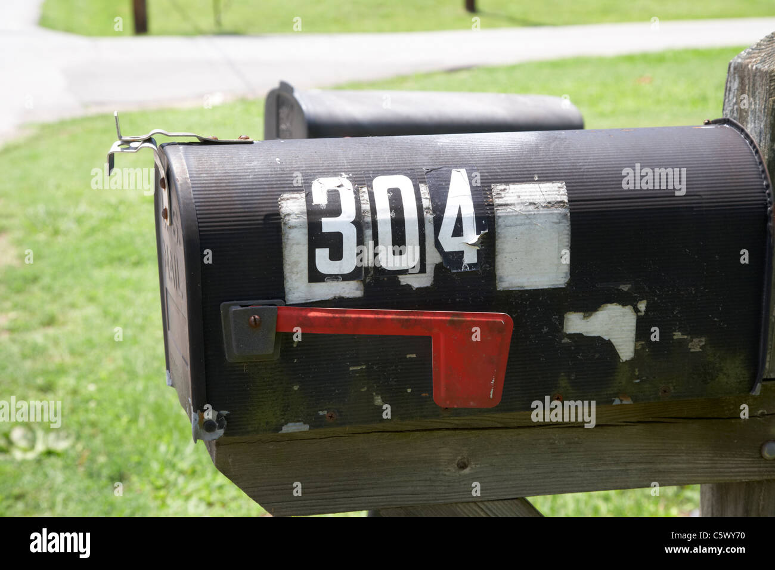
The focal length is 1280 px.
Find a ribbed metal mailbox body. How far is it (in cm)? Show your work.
Pixel: (529, 263)
Endpoints: (161, 281), (770, 253)
Span in pixels = √((770 - 161)² + (281 - 253)²) = 610 px
True span ≈ 50.4 cm
Distance = focal length · true span / span in pixels = 1280 · 50.4 / 610 = 105.8 cm
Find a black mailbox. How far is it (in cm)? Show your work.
Pixel: (410, 111)
Endpoints: (266, 114), (580, 114)
Span in pixels = 580 - 266 = 314 px
True span ≈ 40.9 cm
Distance = focal length · true span / span in pixels = 1280 · 40.9 / 314 = 166.7 cm
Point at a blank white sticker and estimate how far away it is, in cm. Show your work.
Pixel: (532, 236)
Endpoints: (532, 182), (532, 288)
Span in pixels = 288 - 182 = 106 px
True span ≈ 8.7 cm
Distance = focal length · true span / span in pixels = 1280 · 8.7 / 106 = 105.1 cm
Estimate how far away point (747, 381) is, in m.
1.105
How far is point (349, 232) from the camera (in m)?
1.019
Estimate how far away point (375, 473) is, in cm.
111.7
